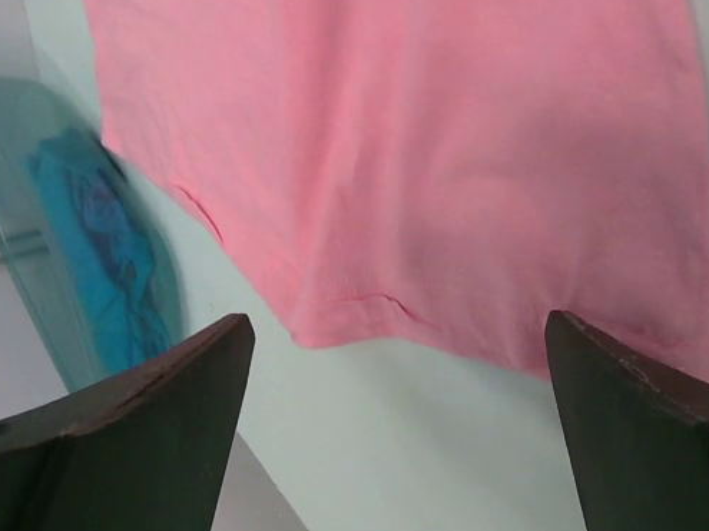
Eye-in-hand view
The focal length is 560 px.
- depth of the blue shirt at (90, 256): 0.450 m.
- the blue shirt left/right of gripper: Left.
